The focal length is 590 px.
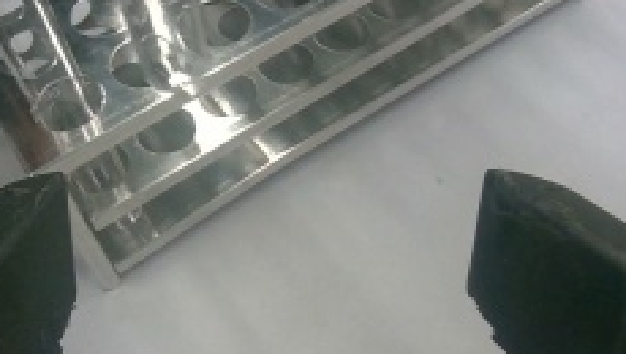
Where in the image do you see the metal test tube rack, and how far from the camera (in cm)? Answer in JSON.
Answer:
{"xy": [295, 39], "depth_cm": 16.9}

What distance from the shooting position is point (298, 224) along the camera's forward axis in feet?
0.701

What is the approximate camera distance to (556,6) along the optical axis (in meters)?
0.281

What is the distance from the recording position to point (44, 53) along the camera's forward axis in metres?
0.155

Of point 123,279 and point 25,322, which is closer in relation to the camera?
point 25,322

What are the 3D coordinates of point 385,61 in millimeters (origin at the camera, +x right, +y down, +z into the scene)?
(26, -43, 229)

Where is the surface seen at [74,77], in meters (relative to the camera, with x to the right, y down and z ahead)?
(-0.063, -0.027, 0.152)

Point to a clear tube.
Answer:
(12,23)

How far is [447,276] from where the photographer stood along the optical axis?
205mm

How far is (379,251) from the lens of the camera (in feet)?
0.686

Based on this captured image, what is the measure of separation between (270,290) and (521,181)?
0.381 ft

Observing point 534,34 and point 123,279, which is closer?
point 123,279

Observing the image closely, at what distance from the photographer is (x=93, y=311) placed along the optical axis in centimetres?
19.2

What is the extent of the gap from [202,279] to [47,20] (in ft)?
0.314

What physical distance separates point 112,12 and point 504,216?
12.3 cm

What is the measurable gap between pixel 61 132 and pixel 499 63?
7.28 inches

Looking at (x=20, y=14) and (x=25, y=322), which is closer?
(x=25, y=322)

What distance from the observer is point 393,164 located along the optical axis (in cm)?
23.0

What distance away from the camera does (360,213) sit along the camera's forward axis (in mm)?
217
